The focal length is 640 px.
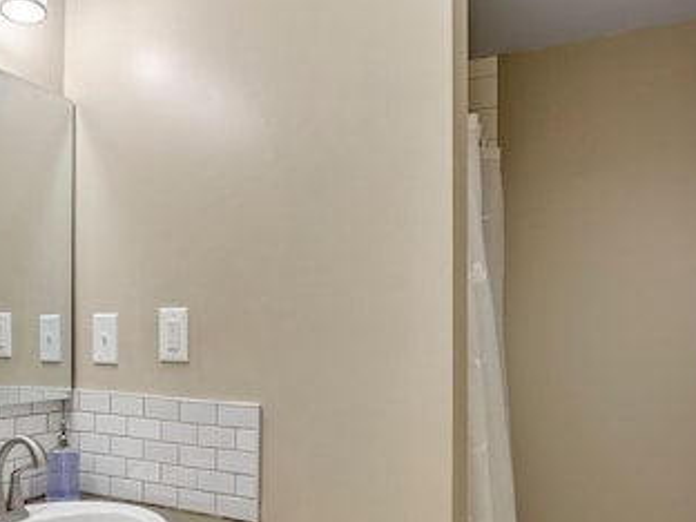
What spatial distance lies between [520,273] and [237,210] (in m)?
1.28

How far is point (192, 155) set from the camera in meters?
1.49

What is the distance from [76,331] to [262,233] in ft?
1.94

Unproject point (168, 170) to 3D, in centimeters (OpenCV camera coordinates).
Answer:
(-44, -22, 151)

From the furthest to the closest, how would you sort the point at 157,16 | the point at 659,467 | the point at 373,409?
1. the point at 659,467
2. the point at 157,16
3. the point at 373,409

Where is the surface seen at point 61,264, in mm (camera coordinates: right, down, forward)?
(-742, 5, 1556)

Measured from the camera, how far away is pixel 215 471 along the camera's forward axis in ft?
4.57

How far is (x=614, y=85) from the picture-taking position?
238cm

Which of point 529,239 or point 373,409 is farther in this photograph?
point 529,239

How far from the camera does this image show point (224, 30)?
1.50 m

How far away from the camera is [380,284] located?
4.34ft

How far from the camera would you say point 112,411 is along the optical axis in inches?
59.4

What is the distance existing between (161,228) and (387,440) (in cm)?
72

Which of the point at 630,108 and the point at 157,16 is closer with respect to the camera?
the point at 157,16

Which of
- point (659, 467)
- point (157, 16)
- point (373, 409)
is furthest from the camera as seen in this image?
point (659, 467)

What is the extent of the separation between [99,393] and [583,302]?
5.30 ft

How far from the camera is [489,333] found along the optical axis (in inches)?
66.0

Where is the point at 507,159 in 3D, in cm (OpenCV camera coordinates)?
(53, -35, 246)

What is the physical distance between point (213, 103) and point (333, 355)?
2.12 ft

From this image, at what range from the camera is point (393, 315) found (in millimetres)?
1310

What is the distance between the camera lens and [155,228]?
1517 mm

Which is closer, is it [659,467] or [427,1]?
[427,1]

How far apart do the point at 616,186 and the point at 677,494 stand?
3.27ft
